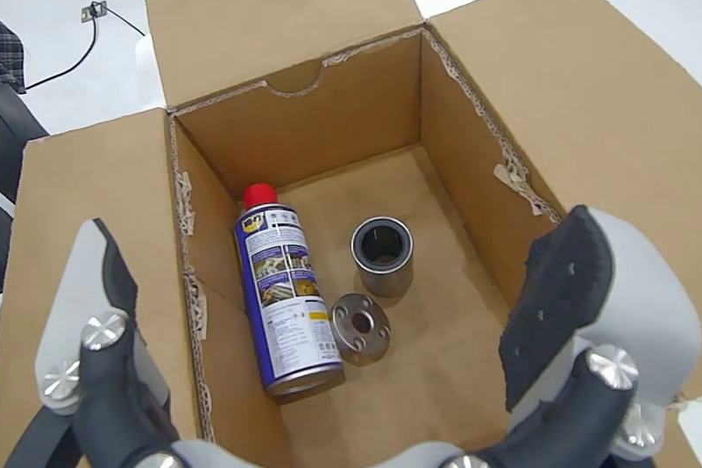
Q: Regarding the picture, is the round metal flange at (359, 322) down or up from the box at (305, 72)?
A: down
Q: What should the robot do to move the spray can at (294, 336) to where the round metal flange at (359, 322) is? Give the distances along the camera's left/right, up/down and forward/back. Measure in cm. Use signs: + is right and down and forward.
A: (+5.3, +0.0, +3.4)
Q: Does the width of the round metal flange exceed 2.1cm? Return a boolean.
A: true
